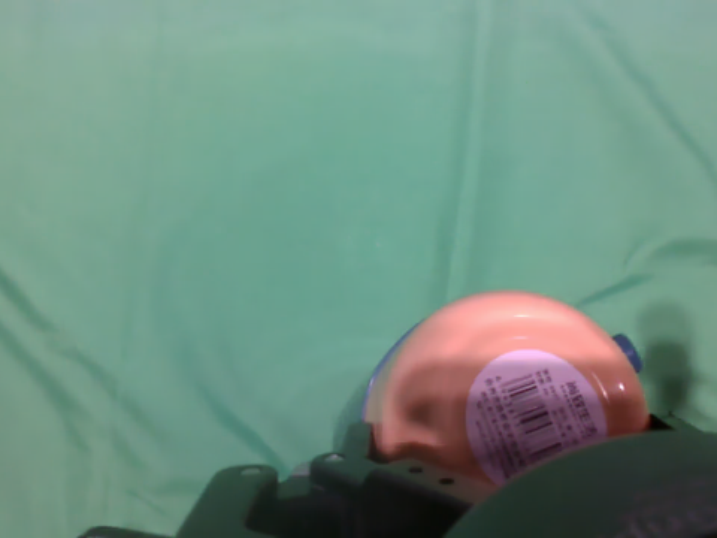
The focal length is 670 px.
**Work out how far pixel [590, 432] is from the camera's viewpoint. In centimetres, please. Roughly is fine.**
18

**In this picture, how far from the camera is pixel [692, 178], in centimetres? Roughly is fine.**
35

**Need depth of pixel [436, 269] from the camera. In centimetres, please. Roughly is fine.**
36

**Give an estimate of the distance between pixel [283, 178] and pixel [44, 253]. In centimetres, please. Roughly is fine.**
13

